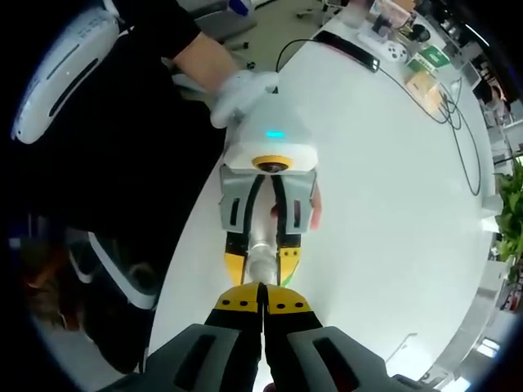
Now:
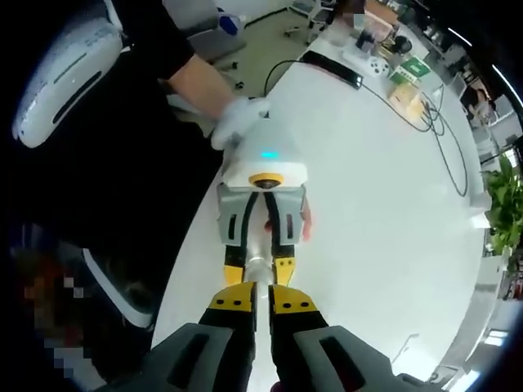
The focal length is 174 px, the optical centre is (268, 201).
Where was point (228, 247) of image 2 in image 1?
[229, 233]
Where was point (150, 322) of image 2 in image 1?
[153, 304]
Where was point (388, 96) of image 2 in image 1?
[406, 83]
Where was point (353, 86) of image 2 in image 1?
[369, 68]
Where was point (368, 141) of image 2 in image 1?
[383, 128]
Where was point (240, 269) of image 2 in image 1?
[242, 258]
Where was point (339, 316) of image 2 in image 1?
[341, 310]
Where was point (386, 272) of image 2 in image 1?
[392, 268]
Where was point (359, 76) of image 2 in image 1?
[375, 59]
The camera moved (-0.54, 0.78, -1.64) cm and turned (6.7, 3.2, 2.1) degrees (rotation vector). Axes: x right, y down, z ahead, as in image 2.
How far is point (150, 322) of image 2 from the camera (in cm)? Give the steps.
In image 1: (153, 304)
Lens distortion: too large to triangulate
Depth by eye ≈ 25.5 cm
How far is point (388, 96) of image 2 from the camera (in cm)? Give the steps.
In image 1: (406, 83)
Lens distortion: too large to triangulate
Depth by eye ≈ 32.8 cm
